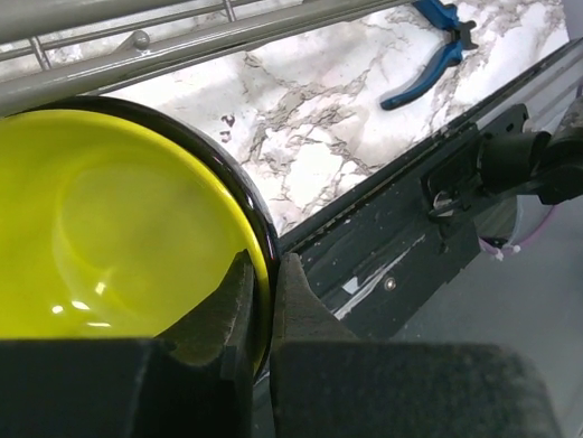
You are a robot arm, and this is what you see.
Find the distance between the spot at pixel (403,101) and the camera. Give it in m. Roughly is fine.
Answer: Roughly 0.38 metres.
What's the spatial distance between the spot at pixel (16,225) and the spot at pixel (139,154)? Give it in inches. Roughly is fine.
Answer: About 2 inches apart.
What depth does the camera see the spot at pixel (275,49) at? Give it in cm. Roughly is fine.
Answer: Close to 32 centimetres.
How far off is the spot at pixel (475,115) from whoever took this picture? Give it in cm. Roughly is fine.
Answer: It's about 46 centimetres away.
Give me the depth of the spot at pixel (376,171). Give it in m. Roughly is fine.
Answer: Close to 0.38 metres.
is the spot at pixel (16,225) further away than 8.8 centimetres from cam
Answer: Yes.
